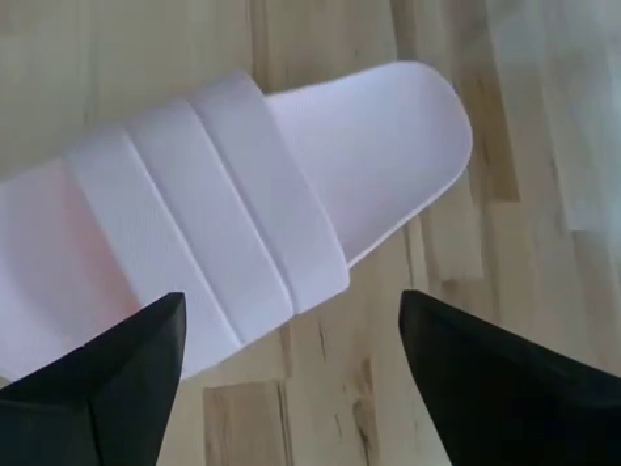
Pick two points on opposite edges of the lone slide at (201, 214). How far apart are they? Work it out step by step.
Real span ≈ 8.8 cm
Edges: (148, 111), (264, 334)
Apparent span = √((264 - 148)² + (334 - 111)²) = 251 px
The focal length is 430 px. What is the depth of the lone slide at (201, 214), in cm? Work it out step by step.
Distance = focal length · real span / apparent span = 430 · 8.8 / 251 = 15.1 cm
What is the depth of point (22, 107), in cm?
17.8
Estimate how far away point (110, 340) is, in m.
0.077
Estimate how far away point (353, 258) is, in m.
0.196
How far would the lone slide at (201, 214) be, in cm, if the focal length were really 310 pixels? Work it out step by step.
Distance = focal length · real span / apparent span = 310 · 8.8 / 251 = 10.9 cm
